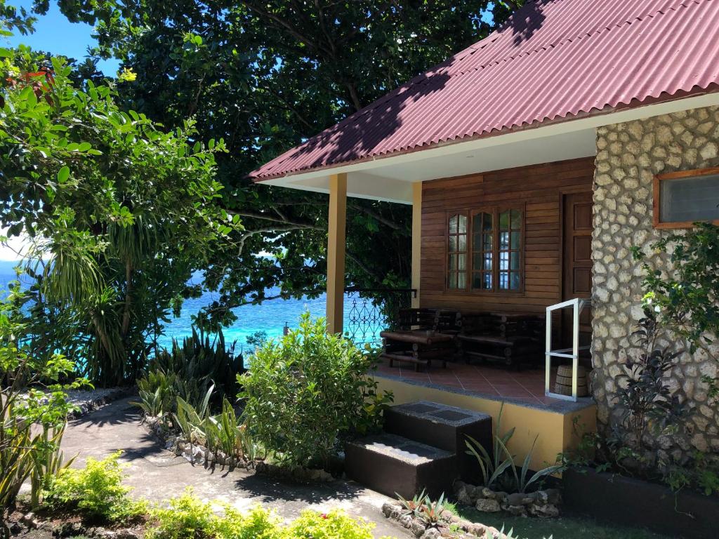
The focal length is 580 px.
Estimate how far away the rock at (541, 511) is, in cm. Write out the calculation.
Opposite edges: (528, 510), (559, 511)
Actual span ≈ 27.7 cm
Span in pixels = √((559 - 528)² + (511 - 510)²) = 31 px
Depth = focal length × actual span / span in pixels = 580 × 27.7 / 31 = 518.3 cm
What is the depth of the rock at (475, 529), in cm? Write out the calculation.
Opposite edges: (460, 525), (485, 532)
Actual span ≈ 20.0 cm
Span in pixels = √((485 - 460)² + (532 - 525)²) = 26 px
Depth = focal length × actual span / span in pixels = 580 × 20.0 / 26 = 446.2 cm
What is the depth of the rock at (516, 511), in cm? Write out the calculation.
Opposite edges: (505, 509), (527, 512)
Actual span ≈ 19.2 cm
Span in pixels = √((527 - 505)² + (512 - 509)²) = 22 px
Depth = focal length × actual span / span in pixels = 580 × 19.2 / 22 = 506.2 cm
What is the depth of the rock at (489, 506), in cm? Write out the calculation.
Opposite edges: (475, 505), (500, 506)
Actual span ≈ 22.5 cm
Span in pixels = √((500 - 475)² + (506 - 505)²) = 25 px
Depth = focal length × actual span / span in pixels = 580 × 22.5 / 25 = 522.0 cm
